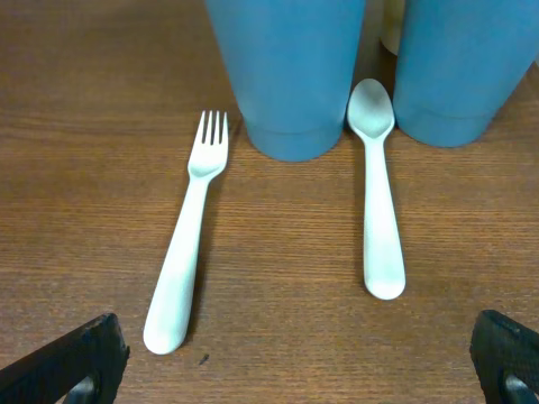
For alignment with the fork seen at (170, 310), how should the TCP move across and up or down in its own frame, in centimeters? Left 6.8 cm / down 6.2 cm
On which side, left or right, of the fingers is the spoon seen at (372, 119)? Right
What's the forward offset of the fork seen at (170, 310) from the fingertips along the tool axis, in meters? 0.075 m
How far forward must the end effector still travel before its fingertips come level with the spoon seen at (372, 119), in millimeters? 185 mm
